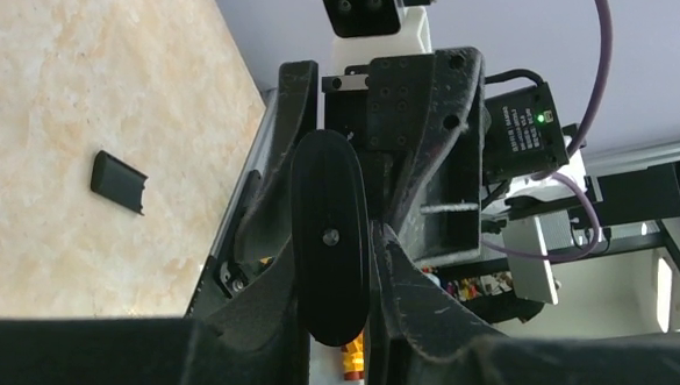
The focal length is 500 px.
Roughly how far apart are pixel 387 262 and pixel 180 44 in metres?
0.562

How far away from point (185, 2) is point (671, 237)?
4387 millimetres

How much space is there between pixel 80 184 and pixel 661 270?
4.532 meters

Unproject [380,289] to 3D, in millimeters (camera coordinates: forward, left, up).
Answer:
(99, -8, -19)

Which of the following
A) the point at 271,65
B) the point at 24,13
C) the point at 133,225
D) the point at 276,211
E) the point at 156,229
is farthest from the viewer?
the point at 271,65

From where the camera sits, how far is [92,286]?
40.3cm

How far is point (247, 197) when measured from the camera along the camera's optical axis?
2.221 feet

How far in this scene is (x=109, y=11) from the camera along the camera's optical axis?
0.482 meters

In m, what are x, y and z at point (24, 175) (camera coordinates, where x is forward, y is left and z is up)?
(0.360, 0.227, 0.013)

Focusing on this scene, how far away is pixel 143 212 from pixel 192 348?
1.551ft

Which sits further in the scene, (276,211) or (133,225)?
(133,225)

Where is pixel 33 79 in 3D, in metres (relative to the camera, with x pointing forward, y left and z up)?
(0.380, 0.236, 0.086)

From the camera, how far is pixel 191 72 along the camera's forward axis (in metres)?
0.610

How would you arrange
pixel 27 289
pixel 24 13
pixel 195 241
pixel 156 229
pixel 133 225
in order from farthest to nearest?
pixel 195 241 → pixel 156 229 → pixel 133 225 → pixel 24 13 → pixel 27 289

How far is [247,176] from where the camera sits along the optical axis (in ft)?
2.299

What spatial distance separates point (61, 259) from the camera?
1.237 feet

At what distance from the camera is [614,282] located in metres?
3.998

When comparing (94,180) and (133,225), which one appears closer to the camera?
(94,180)

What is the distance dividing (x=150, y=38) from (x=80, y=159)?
189 millimetres

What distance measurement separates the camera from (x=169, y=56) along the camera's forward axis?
571 millimetres

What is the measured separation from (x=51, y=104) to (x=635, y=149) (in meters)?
0.903

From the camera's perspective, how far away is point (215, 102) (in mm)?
659
